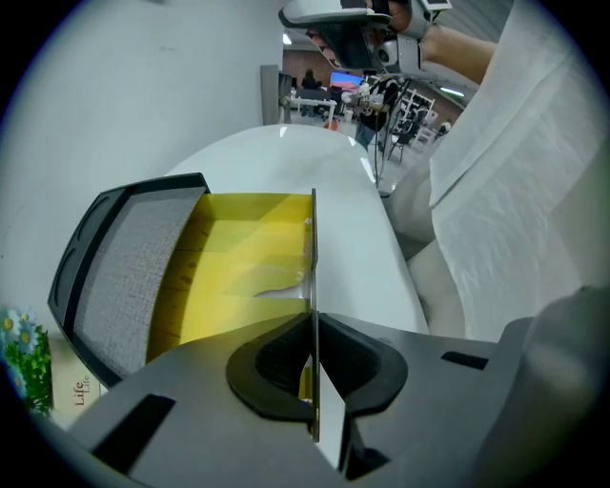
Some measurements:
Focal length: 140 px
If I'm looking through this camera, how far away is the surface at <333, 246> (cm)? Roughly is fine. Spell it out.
nineteen centimetres
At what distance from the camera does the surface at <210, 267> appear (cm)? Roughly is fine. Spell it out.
fifteen centimetres
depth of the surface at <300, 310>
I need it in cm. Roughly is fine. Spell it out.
fourteen centimetres
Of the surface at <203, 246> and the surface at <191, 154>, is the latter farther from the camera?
yes
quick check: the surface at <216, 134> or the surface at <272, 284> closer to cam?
the surface at <272, 284>
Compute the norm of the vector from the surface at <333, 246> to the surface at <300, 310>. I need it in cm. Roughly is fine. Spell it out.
nine centimetres
